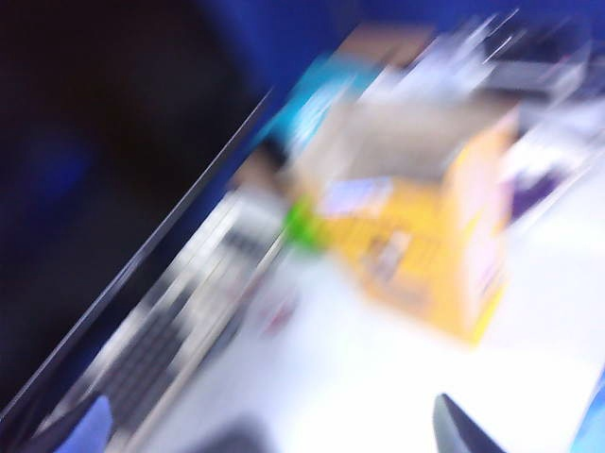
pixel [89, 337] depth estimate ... 64.2 centimeters
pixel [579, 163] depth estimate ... 54.2 centimeters
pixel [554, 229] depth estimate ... 53.4 centimeters
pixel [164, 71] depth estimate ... 47.6 centimeters
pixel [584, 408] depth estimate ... 42.1 centimeters
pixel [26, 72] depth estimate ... 37.8 centimeters
